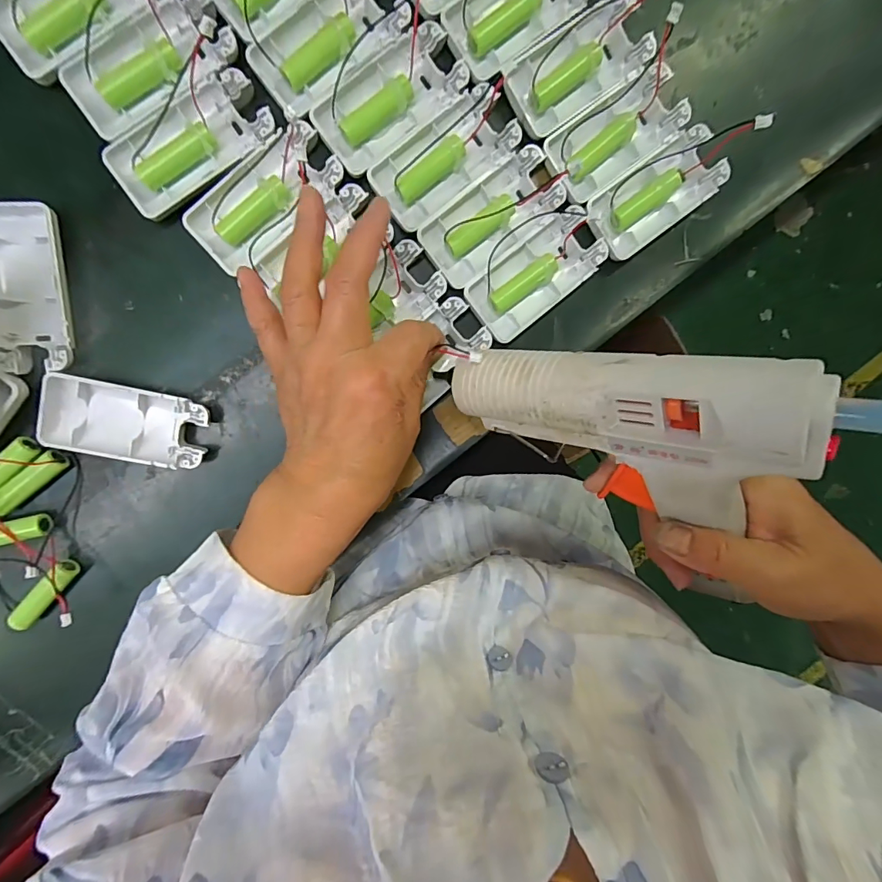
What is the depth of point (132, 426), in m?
0.277
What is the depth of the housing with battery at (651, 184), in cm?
29.4
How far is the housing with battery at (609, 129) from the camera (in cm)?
28.4
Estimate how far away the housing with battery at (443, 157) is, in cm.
28.1
